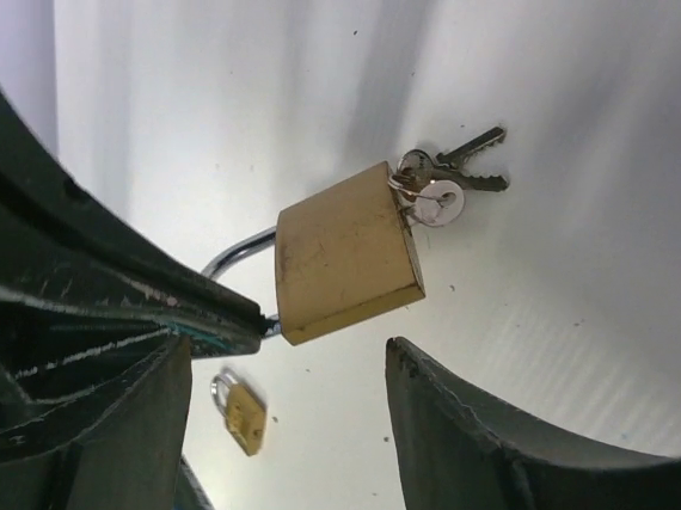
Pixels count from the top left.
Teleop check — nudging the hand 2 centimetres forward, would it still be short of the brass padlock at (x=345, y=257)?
Yes.
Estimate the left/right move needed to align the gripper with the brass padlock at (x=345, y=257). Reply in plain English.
The left/right displacement of the brass padlock at (x=345, y=257) relative to the tool tip is 2.0 centimetres right.
